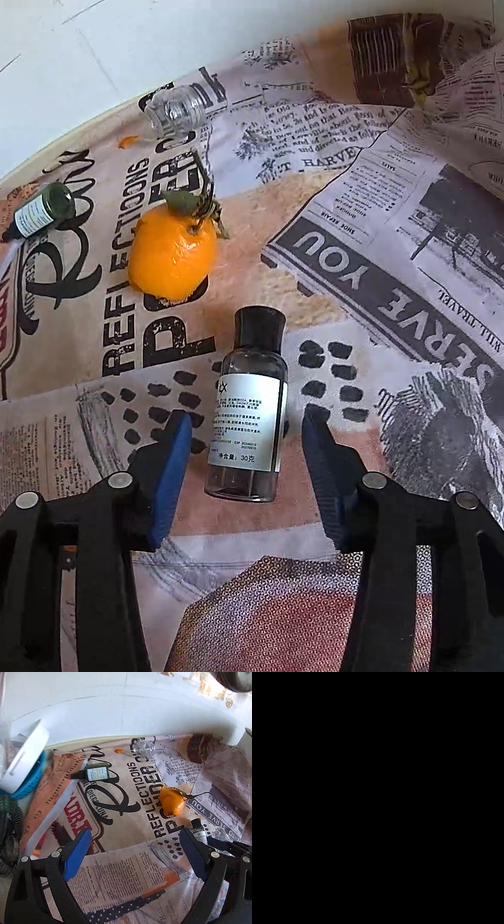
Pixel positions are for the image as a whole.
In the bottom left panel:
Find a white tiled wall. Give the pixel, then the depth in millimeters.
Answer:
[114, 708], 248 millimeters

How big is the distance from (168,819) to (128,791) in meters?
0.105

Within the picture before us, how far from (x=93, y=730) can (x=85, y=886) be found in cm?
35.7

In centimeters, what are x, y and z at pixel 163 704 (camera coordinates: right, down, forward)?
(9.6, -25.6, 24.9)

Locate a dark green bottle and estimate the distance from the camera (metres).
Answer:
(91, 772), 0.245 metres

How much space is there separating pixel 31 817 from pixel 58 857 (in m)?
0.196

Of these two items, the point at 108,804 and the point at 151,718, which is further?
the point at 151,718

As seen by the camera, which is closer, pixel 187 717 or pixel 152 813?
pixel 152 813

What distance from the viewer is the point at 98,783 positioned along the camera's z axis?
0.904ft

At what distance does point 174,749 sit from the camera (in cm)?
36.4

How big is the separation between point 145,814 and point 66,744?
28.0 centimetres

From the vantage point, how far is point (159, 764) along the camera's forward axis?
0.329m

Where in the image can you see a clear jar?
(144, 747)

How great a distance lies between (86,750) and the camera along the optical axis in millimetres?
306

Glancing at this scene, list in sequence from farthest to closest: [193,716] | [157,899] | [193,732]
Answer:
[193,732]
[193,716]
[157,899]

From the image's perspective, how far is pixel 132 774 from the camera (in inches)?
11.76

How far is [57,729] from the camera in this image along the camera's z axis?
0.255m

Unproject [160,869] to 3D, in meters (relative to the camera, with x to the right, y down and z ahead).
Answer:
(0.059, 0.126, 0.182)

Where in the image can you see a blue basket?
(29, 785)

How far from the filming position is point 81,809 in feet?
0.776

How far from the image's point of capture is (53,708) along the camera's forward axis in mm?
199
